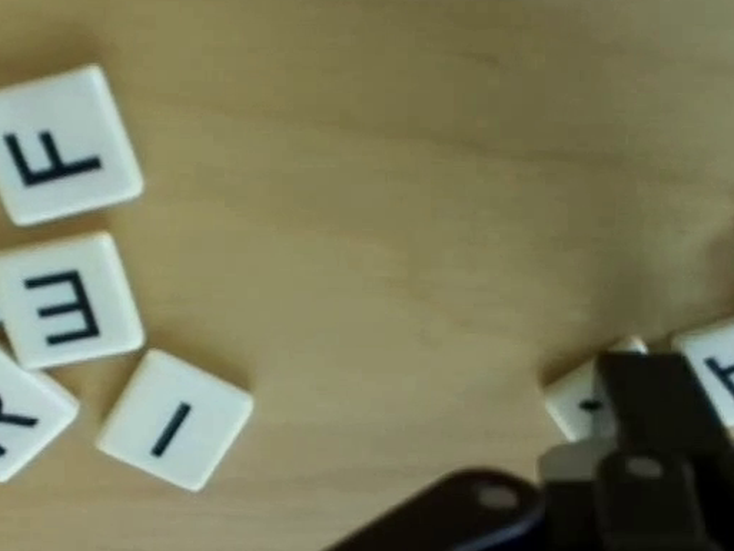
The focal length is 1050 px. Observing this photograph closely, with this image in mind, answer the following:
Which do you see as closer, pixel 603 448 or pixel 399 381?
pixel 603 448

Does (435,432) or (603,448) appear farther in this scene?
(435,432)

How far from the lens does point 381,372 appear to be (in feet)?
0.555

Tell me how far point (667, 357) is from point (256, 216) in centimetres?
6.7

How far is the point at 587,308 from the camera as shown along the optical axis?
0.166 meters

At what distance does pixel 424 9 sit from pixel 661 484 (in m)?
0.072

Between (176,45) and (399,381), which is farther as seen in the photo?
(399,381)

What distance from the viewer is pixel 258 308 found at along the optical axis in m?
0.164

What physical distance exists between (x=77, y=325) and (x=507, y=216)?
0.215ft

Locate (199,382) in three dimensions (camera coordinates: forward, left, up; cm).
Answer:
(16.4, 2.5, -1.7)

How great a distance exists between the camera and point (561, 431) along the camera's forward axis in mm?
175

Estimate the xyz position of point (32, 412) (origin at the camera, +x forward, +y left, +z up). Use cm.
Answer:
(16.4, 5.0, -2.1)

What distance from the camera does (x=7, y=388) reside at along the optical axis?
163 millimetres

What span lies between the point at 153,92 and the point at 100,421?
54 mm

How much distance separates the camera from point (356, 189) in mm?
156

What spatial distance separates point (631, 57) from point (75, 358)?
0.093m

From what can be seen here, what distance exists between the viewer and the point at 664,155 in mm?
156

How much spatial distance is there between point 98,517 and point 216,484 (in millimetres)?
21

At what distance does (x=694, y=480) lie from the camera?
125 mm

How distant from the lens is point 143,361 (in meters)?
0.164

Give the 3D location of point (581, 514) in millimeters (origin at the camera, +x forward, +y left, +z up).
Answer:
(125, -26, -29)
